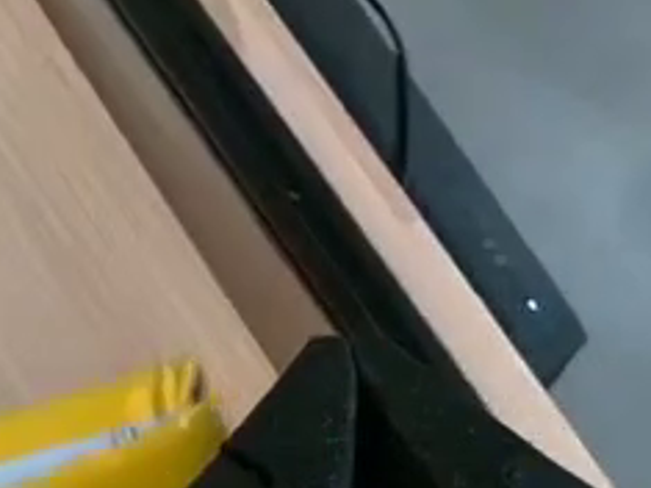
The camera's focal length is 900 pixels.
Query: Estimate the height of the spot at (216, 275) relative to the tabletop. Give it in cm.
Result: 0.0 centimeters
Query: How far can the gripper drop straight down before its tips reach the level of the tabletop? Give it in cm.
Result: 11.4 centimeters
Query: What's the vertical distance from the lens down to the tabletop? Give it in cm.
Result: 22.1 centimeters
